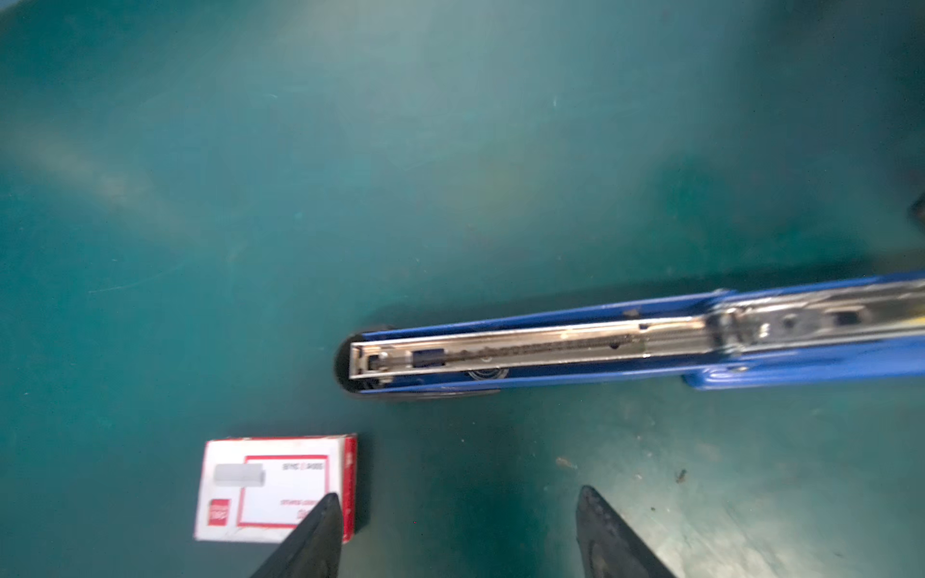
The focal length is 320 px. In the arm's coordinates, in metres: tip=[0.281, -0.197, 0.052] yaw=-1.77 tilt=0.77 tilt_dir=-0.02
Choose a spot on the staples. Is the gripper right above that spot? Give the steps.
Staples: pixel (272, 488)
Where the gripper would land: (472, 471)
Gap right in the picture ≈ -0.084 m
Gap up in the picture ≈ -0.006 m
Picture right, in the arm's axes = (cos(yaw), sin(yaw)) = (cos(-1.77), sin(-1.77)) = (-0.198, -0.980)
Picture up, in the arm's axes = (-sin(yaw), cos(yaw)) = (0.980, -0.198)
Move = gap right * picture right + gap up * picture up = -0.084 * (-0.198, -0.980) + (-0.006) * (0.980, -0.198) = (0.011, 0.084) m
New position = tip + move = (0.281, -0.197) + (0.011, 0.084) = (0.292, -0.113) m
Length of the move = sqrt(0.011^2 + 0.084^2) = 0.085 m
Lined up (within 0.02 m)? 0.085 >= 0.02, so no
